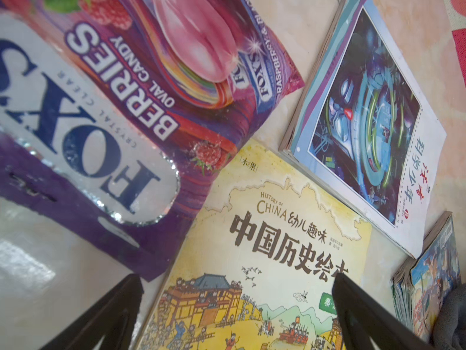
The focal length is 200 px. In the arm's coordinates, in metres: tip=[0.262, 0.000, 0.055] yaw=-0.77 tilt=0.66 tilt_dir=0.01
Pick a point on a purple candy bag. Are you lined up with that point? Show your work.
Purple candy bag: at (104, 97)
Spot straight below the gripper: (206, 248)
Error right in the picture ≈ -0.054 m
Error up in the picture ≈ 0.080 m
Picture right, in the arm's axes = (cos(yaw), sin(yaw)) = (cos(-0.77), sin(-0.77)) = (0.718, -0.696)
Picture up, in the arm's axes = (-sin(yaw), cos(yaw)) = (0.696, 0.718)
Move = error right × picture right + error up × picture up = -0.054 × (0.718, -0.696) + 0.080 × (0.696, 0.718) = (0.017, 0.095) m
New position = tip + move = (0.262, 0.000) + (0.017, 0.095) = (0.279, 0.095) m
Length of the move = √(0.017² + 0.095²) = 0.097 m
Lined up (within 0.02 m)? 0.097 ≥ 0.02, so no
